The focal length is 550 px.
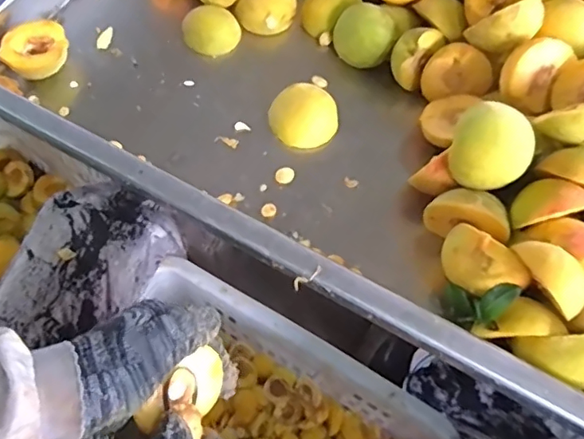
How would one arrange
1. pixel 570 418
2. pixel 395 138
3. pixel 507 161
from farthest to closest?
pixel 395 138 → pixel 507 161 → pixel 570 418

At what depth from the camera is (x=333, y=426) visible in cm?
61.7

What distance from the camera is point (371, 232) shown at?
1.533 feet

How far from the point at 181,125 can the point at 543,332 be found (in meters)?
0.334

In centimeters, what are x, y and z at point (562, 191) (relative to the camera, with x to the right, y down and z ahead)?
(18.9, -2.1, 40.3)

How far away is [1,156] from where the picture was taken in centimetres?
85.7

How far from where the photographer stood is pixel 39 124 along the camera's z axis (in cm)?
42.4

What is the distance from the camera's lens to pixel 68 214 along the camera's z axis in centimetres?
45.9

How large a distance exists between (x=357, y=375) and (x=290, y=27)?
354mm

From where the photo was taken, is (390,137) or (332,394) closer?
(390,137)

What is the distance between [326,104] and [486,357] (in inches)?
9.68

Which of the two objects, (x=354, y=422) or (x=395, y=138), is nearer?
(x=395, y=138)

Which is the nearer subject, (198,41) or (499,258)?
(499,258)

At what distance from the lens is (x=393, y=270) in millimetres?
459

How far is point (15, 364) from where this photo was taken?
0.288 meters

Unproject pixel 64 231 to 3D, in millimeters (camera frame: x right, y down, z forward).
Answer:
(-194, 10, 452)

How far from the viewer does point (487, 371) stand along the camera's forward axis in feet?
1.201

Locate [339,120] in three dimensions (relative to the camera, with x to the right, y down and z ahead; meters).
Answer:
(0.042, -0.090, 0.498)

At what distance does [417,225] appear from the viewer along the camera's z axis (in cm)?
47.8

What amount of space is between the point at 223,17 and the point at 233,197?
19.8 cm

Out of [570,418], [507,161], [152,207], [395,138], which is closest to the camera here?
[570,418]

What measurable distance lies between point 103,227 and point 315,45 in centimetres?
27.4

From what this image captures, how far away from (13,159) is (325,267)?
694 millimetres
